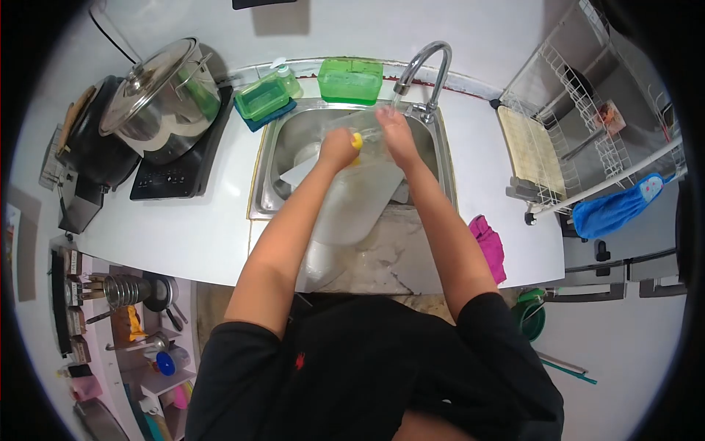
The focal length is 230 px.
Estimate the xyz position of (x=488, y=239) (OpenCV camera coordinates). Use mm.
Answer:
(303, 13, 427)

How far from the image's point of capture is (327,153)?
1.255ft

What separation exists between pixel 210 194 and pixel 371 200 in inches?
15.30

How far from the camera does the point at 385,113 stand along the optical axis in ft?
1.169

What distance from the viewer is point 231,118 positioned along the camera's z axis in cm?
51.2

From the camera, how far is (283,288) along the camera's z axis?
10.53 inches

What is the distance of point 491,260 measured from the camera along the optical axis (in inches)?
16.56

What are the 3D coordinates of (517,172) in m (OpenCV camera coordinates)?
(0.482, -0.175, 0.498)

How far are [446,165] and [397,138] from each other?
23.2cm

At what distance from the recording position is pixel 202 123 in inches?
16.57

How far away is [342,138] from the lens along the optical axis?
0.404 metres

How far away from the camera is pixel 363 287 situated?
1.436 feet

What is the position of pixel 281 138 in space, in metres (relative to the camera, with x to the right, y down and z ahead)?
(-0.178, -0.247, 0.527)

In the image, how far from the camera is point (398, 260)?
17.57 inches
